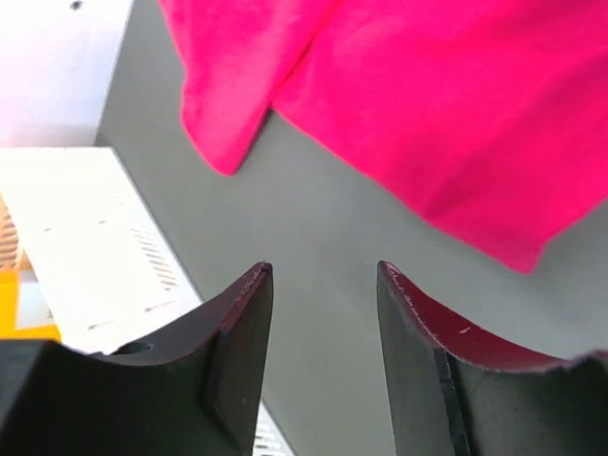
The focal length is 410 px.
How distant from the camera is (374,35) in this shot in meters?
0.167

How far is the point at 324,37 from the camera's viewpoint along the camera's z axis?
0.181 m

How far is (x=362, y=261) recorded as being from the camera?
0.657 ft

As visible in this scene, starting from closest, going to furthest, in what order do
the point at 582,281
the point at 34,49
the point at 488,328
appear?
the point at 582,281
the point at 488,328
the point at 34,49

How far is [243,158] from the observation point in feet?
0.811

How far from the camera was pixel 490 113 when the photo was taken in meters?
0.139

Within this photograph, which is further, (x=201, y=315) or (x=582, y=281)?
(x=582, y=281)

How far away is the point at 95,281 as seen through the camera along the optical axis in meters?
0.271

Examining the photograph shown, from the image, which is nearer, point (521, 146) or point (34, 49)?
point (521, 146)

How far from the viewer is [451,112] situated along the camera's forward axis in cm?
14.9

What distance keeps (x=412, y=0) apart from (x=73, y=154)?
0.968 ft

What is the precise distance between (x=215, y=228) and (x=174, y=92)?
10.1 centimetres

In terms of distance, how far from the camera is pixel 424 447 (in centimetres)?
7.8

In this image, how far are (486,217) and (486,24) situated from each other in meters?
0.067

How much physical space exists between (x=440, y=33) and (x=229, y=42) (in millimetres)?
107

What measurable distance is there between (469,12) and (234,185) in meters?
0.164

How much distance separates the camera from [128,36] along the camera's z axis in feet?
1.048

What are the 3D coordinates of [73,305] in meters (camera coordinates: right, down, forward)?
(-0.140, 0.047, 0.253)

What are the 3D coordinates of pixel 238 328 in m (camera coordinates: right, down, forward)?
(-0.015, 0.023, 0.095)

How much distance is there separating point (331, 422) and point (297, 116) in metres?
0.168

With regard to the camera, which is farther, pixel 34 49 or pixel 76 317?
pixel 34 49

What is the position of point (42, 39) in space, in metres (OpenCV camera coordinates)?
(-0.188, -0.136, 0.296)

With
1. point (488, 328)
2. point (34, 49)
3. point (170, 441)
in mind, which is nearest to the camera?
point (170, 441)
